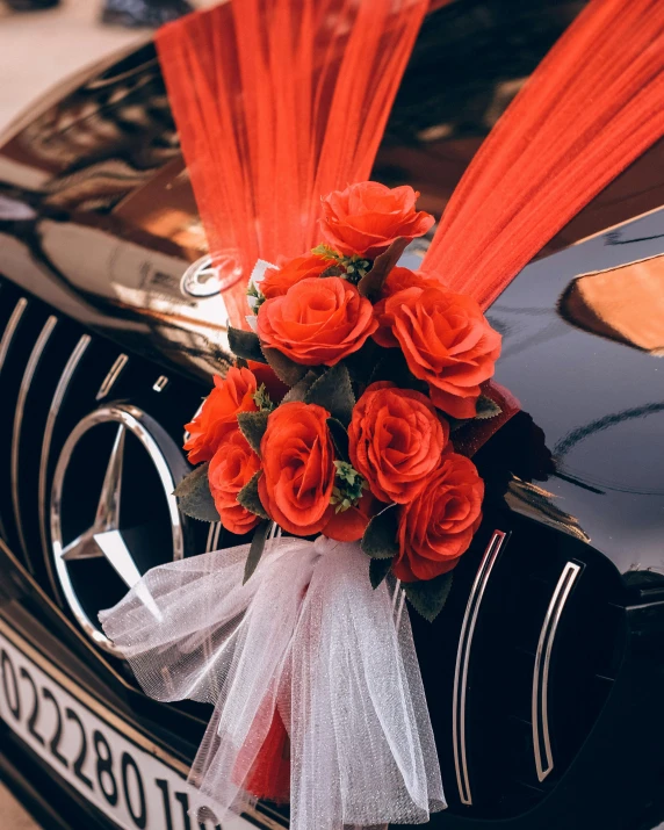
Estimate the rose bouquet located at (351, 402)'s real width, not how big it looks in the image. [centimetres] 29.1 cm.
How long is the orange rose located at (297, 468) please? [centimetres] 9.5 cm.
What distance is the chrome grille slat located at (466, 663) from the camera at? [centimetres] 115.1 cm.
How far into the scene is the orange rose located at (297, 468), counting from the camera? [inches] 42.2 in.
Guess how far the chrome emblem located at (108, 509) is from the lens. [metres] 1.457 m.
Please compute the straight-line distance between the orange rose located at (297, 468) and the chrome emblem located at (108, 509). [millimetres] 434 mm.
